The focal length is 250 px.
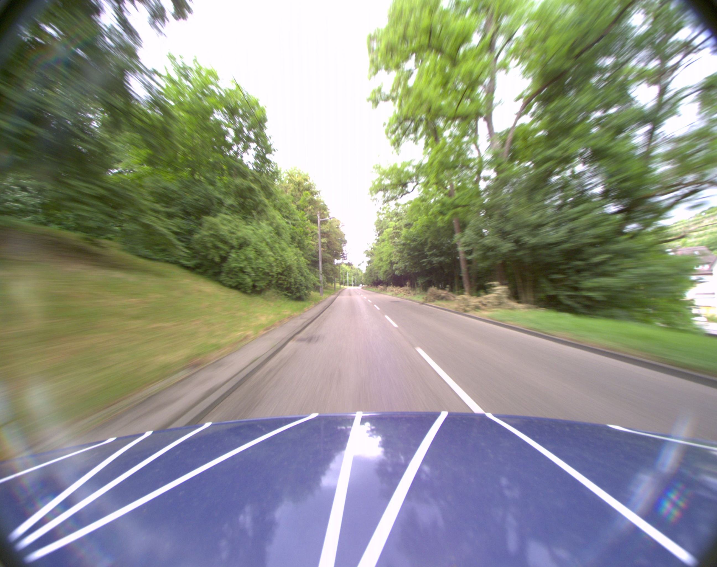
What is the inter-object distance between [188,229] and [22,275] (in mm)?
8401

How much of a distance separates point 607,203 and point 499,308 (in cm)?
562

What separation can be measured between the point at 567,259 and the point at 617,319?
283cm

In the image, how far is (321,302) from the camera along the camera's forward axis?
21827 mm

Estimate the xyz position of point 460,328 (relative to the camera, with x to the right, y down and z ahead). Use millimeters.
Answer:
(3513, 1470, 8779)

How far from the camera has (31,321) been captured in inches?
183

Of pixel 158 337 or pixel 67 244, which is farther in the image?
pixel 67 244

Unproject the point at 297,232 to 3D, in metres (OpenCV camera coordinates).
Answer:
(-5.09, -4.43, 20.67)

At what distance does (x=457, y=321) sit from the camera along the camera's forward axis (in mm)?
10350

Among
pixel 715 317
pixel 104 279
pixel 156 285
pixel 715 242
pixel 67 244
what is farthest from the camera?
pixel 715 242

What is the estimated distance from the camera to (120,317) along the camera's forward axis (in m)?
5.94

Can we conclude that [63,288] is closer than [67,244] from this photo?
Yes

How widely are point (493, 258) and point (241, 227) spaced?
14.0 meters

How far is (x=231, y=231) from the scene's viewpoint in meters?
13.6

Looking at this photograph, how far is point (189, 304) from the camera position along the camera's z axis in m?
8.72

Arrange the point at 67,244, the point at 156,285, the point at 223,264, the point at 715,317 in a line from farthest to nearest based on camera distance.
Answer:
the point at 715,317 > the point at 223,264 > the point at 67,244 > the point at 156,285

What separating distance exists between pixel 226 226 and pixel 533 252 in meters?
16.1

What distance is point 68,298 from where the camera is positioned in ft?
19.4

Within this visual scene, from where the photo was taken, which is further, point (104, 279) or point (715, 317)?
point (715, 317)

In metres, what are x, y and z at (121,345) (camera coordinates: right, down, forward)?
(-4.51, 1.12, 4.76)

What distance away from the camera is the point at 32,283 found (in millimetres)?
5923

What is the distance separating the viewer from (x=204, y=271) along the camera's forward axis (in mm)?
13833

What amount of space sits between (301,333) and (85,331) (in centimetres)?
511
